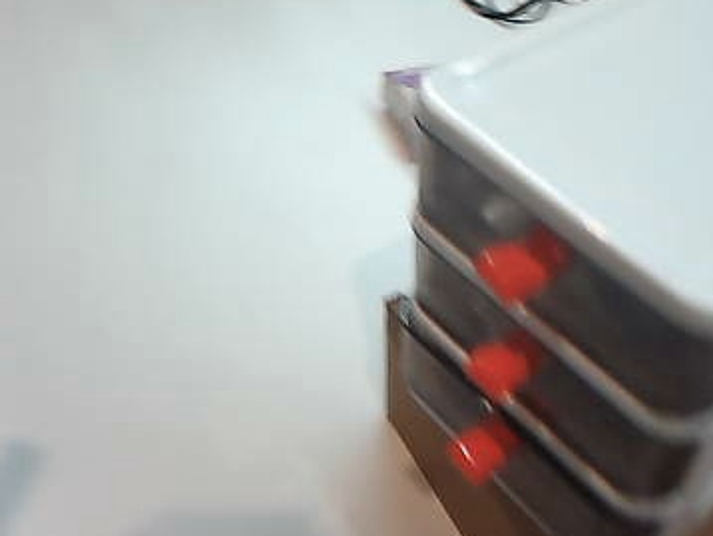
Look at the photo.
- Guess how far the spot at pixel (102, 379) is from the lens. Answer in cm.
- 51.8 cm
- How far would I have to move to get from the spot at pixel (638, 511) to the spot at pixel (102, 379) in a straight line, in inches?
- 13.0 in
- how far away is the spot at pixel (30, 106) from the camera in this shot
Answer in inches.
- 27.1 in
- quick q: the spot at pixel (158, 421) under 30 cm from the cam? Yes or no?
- No
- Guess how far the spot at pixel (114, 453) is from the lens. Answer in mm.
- 485 mm
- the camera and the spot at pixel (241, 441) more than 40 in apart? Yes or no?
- No
